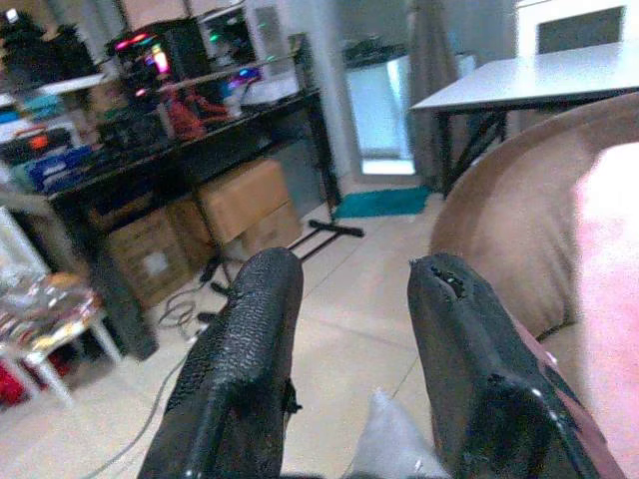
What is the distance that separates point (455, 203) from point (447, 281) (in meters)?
0.649

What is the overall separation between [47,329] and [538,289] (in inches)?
52.61

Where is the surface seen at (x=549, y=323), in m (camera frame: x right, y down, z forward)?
(0.391, 0.148, 0.706)

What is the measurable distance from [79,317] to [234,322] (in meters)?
1.448

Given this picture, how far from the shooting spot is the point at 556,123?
73.8 centimetres

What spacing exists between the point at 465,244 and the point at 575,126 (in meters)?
0.305

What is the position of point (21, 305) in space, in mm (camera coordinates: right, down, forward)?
(-875, 196, 1182)

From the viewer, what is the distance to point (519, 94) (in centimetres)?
92.4

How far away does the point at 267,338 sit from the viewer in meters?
0.064

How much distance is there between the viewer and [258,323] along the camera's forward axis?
66 mm

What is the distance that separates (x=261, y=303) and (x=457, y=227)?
634 mm

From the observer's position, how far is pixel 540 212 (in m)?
0.672

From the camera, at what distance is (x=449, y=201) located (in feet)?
2.320

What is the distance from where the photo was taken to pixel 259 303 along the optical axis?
0.232 feet

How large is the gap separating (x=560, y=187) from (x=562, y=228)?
6.9cm

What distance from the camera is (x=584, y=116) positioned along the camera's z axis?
0.721 metres

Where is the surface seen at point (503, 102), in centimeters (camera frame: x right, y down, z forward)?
(40.5, -30.6, 91.7)

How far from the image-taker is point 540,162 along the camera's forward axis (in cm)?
69.3
